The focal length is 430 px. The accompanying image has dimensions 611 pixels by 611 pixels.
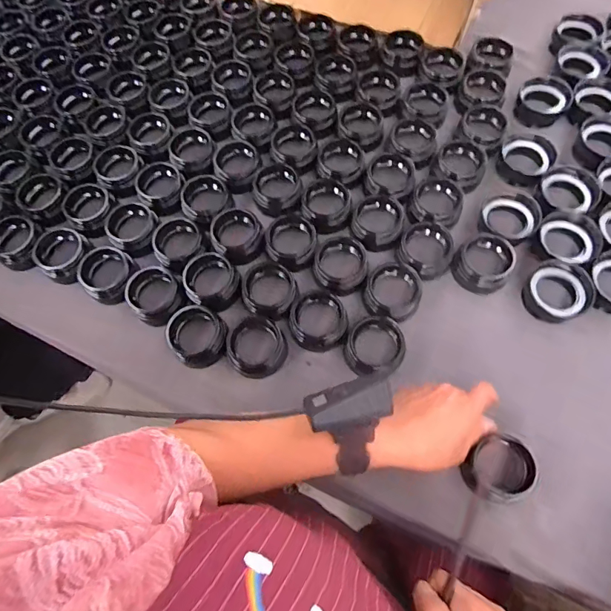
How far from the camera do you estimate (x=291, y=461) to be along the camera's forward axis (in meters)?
0.383

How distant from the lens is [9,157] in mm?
624

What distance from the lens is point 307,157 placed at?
59.0 centimetres

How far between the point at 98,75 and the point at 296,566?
744 millimetres

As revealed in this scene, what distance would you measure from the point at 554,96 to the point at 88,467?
27.96 inches

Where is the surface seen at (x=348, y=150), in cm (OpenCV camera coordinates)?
(5.8, -20.8, 57.5)

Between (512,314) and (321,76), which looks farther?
(321,76)

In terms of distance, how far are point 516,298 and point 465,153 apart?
20.3cm

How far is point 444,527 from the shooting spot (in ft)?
1.355

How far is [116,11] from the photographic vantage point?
739 millimetres

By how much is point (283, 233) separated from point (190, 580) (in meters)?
0.383

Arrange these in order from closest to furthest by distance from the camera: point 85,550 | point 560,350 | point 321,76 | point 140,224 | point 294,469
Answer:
point 85,550 < point 294,469 < point 560,350 < point 140,224 < point 321,76

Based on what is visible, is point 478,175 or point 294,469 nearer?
point 294,469

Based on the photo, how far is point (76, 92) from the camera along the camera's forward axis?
665mm

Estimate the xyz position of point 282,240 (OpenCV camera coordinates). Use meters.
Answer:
(-0.029, -0.081, 0.533)

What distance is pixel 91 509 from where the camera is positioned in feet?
0.850

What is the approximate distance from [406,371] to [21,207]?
56.7 centimetres

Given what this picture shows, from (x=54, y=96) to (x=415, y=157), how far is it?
0.567m

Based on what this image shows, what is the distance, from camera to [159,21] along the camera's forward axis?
0.722 m

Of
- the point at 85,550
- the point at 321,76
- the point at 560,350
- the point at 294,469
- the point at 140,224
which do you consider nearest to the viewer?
the point at 85,550

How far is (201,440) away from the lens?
362 millimetres

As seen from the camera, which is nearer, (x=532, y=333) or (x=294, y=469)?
(x=294, y=469)

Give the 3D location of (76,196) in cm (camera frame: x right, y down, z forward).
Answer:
(-30.6, -14.5, 57.4)
